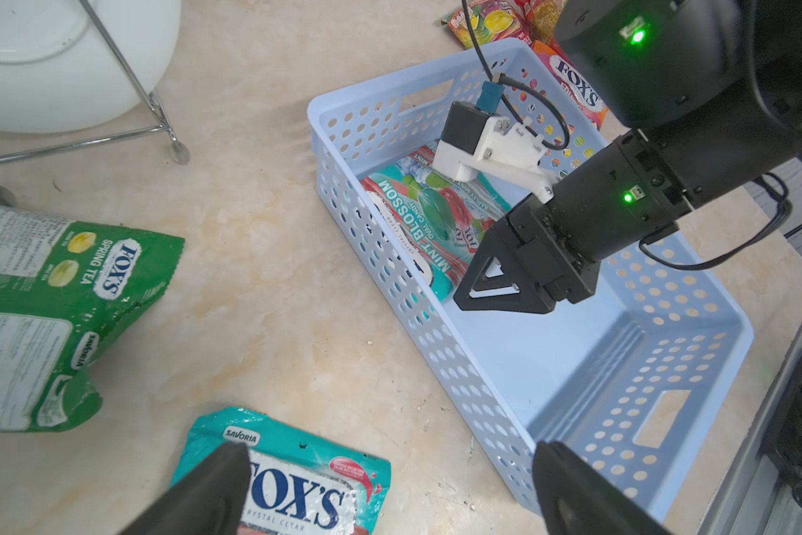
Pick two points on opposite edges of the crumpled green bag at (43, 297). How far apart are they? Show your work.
Actual size ≈ 12.3 cm
Opposite edges: (21, 431), (57, 217)
Size in pixels = √((57 − 21)² + (431 − 217)²) = 217 px
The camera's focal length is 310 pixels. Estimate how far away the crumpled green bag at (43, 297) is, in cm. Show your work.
Distance = focal length × actual size ÷ size in pixels = 310 × 12.3 ÷ 217 = 17.6 cm
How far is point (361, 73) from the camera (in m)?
0.345
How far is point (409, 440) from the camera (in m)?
0.238
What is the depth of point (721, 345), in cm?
26.4
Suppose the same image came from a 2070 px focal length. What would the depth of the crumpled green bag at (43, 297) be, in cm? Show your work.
Distance = focal length × actual size ÷ size in pixels = 2070 × 12.3 ÷ 217 = 117.3 cm
